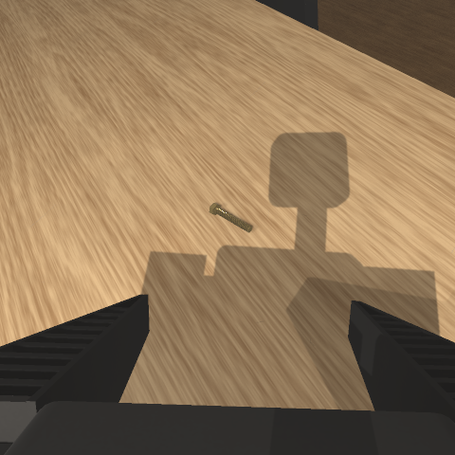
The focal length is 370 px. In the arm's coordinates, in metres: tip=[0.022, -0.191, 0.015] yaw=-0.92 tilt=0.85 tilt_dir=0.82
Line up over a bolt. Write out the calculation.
Bolt: pixel (229, 217)
Going straight down, the gripper lands at: (270, 359)
Error right in the image ≈ -0.027 m
Error up in the image ≈ 0.096 m
Image right, in the arm's axes = (cos(yaw), sin(yaw)) = (cos(-0.92), sin(-0.92)) = (0.606, -0.796)
Image up, in the arm's axes = (-sin(yaw), cos(yaw)) = (0.796, 0.606)
Move = error right · image right + error up · image up = -0.027 · (0.606, -0.796) + 0.096 · (0.796, 0.606) = (0.060, 0.080) m
Target = tip + move = (0.022, -0.191) + (0.060, 0.080) = (0.082, -0.111) m
Distance to move = √(0.060² + 0.080²) = 0.100 m
Lined up already (within 0.02 m)? 0.100 ≥ 0.02, so no
